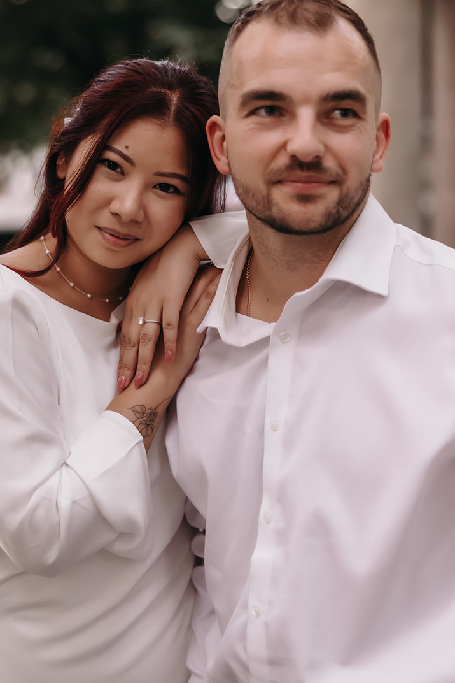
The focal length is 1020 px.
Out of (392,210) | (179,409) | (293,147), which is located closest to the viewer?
(293,147)

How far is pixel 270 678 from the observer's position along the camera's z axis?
2.06m

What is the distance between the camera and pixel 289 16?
1.99 metres

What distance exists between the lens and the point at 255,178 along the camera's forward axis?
2.03 meters

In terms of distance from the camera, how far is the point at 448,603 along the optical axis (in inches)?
80.0

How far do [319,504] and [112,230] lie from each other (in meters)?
0.83

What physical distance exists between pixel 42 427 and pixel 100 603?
18.0 inches

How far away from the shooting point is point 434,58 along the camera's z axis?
8.46 meters

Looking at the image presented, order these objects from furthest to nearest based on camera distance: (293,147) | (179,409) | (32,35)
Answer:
(32,35), (179,409), (293,147)

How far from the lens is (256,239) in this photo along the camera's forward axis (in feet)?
7.19

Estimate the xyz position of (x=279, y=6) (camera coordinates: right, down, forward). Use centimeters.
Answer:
(10, -67, 202)

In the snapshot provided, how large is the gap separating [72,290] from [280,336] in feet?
2.04

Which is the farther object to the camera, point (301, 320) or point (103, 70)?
point (103, 70)

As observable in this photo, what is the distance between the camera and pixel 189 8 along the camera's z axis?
1266 cm

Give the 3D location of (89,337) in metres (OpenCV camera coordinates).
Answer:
(-0.33, -0.01, 2.41)

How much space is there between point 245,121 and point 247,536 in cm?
87

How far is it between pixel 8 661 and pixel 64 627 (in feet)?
0.52

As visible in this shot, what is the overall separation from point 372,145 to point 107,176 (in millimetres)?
667

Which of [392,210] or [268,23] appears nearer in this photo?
[268,23]

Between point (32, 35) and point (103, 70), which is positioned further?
point (32, 35)

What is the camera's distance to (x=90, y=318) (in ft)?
8.01

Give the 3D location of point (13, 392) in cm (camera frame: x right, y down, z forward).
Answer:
(-45, 11, 212)

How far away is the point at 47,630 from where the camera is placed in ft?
7.57
